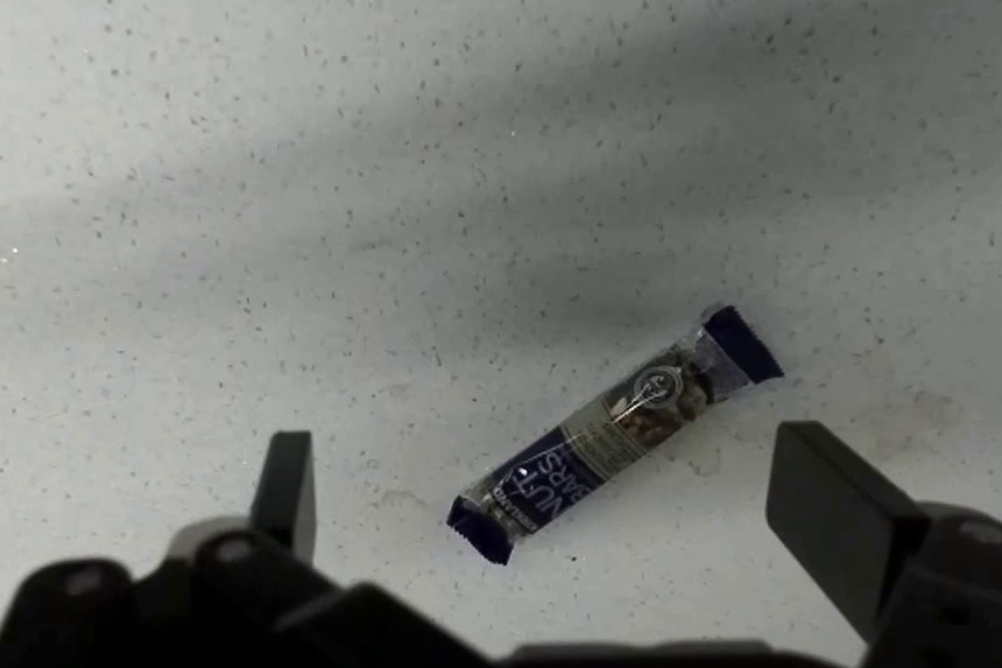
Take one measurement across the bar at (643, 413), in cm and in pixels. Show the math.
Physical span ≈ 15.8 cm
Edges: (464, 537), (756, 336)
Apparent span = √((756 - 464)² + (537 - 336)²) = 354 px
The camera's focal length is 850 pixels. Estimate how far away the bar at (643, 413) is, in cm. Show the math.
Distance = focal length · physical span / apparent span = 850 · 15.8 / 354 = 37.9 cm
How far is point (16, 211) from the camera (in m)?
0.347
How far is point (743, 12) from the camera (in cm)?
30.9
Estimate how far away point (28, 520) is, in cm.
42.3
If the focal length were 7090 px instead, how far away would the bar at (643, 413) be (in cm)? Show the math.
Distance = focal length · physical span / apparent span = 7090 · 15.8 / 354 = 316.4 cm
